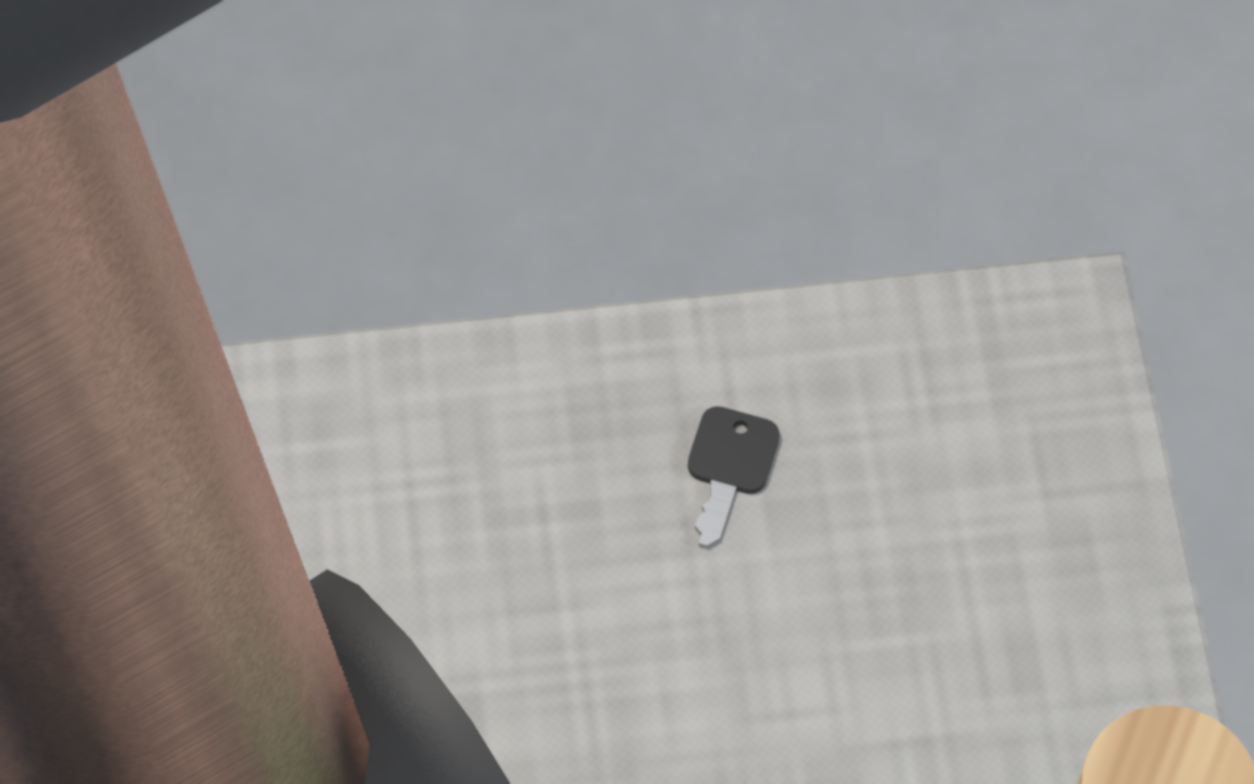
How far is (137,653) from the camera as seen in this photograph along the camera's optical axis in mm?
675

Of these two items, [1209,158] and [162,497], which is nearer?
[162,497]

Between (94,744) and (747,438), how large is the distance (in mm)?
319

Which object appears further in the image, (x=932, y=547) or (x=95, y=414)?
(x=932, y=547)

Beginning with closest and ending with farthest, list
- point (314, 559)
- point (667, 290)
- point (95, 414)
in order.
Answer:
point (95, 414) → point (314, 559) → point (667, 290)

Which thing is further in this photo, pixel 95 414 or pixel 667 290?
pixel 667 290

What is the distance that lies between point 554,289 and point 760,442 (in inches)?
39.37

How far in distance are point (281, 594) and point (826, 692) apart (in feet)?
0.90

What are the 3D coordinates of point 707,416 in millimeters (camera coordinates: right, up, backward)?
(22, -7, -978)

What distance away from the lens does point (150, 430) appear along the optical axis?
0.65 m

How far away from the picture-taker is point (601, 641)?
0.95m

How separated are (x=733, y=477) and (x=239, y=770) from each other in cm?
28.4

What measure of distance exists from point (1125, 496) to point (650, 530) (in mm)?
128

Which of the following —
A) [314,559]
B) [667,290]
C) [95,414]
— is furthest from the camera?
[667,290]

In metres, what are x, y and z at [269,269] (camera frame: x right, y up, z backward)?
(-0.194, 0.066, -1.972)

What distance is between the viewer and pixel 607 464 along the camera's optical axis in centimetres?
97.5

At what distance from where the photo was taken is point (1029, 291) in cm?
100.1

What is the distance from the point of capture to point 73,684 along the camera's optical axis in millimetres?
677

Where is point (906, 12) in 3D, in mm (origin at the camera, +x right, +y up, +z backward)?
(158, 214, -2054)

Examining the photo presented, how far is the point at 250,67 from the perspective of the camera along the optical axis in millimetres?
2031

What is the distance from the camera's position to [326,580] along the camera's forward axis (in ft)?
2.63

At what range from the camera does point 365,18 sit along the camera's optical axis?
2046mm
